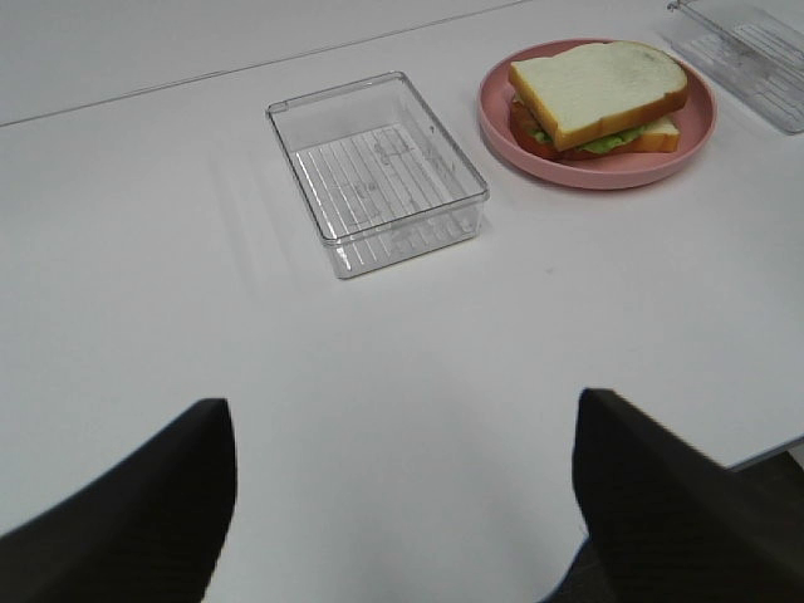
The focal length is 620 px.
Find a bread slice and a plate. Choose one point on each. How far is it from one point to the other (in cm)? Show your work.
Bread slice: pixel (587, 93), depth ~ 52.8 cm
Plate: pixel (626, 170), depth ~ 53.3 cm
Difference across the image ~ 7.3 cm
Depth difference = 53.3 - 52.8 = 0.5 cm
Straight-line distance = sqrt(difference across the image**2 + depth difference**2) = sqrt(7.3**2 + 0.5**2) = 7.3 cm
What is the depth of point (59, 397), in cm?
42.0
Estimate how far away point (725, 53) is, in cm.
62.6
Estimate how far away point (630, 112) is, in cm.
51.3
